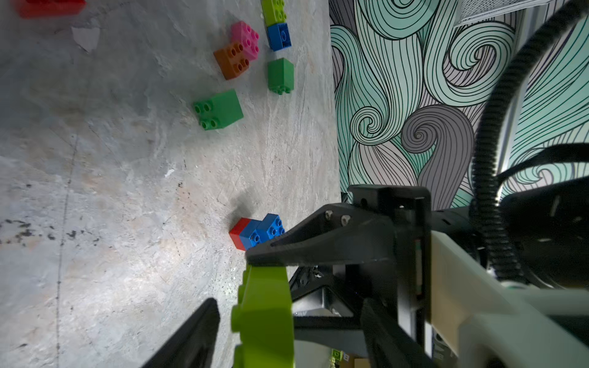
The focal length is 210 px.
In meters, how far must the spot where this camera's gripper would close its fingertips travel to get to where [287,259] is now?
0.02

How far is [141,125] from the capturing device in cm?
19.1

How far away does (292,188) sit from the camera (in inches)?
17.00

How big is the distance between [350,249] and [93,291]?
204 mm

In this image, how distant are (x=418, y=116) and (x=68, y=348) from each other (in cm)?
75.7

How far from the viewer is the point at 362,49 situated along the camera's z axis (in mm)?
596

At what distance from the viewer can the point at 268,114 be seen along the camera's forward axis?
0.35 m

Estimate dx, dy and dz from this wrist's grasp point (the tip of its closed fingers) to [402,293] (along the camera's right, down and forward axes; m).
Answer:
(0.063, 0.005, 0.022)

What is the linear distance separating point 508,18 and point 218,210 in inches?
27.91

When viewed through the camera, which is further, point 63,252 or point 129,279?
point 129,279

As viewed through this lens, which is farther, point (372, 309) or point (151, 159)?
point (151, 159)

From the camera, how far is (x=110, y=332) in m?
0.18

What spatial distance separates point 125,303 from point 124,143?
0.438ft

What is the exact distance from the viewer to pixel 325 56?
54.0 cm

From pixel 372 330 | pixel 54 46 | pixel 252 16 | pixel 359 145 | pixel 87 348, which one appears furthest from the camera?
pixel 359 145

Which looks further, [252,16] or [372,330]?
[252,16]

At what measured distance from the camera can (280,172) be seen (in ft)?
1.28

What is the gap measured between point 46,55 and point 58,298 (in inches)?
6.30

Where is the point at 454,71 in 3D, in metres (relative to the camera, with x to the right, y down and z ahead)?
(0.417, -0.277, 0.525)

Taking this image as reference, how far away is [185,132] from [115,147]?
2.61 inches

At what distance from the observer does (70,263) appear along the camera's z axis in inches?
6.03

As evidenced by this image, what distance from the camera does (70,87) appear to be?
151 mm

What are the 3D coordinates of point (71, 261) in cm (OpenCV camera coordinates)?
(-16.4, 5.2, 15.4)

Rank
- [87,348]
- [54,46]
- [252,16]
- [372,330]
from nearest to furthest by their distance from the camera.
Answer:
1. [372,330]
2. [54,46]
3. [87,348]
4. [252,16]

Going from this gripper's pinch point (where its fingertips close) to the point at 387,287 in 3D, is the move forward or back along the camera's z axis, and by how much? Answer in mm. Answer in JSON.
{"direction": "forward", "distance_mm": 28}

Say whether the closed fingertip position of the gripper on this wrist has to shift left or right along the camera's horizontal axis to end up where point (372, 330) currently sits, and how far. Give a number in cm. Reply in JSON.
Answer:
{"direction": "right", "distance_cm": 3.3}

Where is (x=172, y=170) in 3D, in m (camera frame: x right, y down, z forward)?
(-0.124, -0.017, 0.216)
